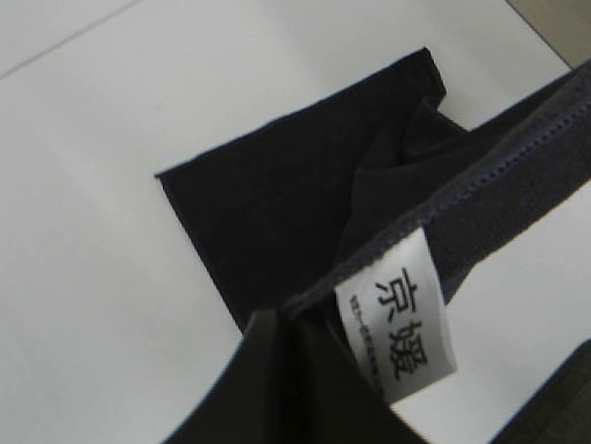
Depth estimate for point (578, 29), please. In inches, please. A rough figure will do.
~25 in.
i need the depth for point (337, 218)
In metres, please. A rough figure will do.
~0.56 m.
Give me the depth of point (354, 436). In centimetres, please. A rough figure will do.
~7 cm.
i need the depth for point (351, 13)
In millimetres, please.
~654 mm.
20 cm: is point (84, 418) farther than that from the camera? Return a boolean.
True
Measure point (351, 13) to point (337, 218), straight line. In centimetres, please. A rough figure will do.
~26 cm.
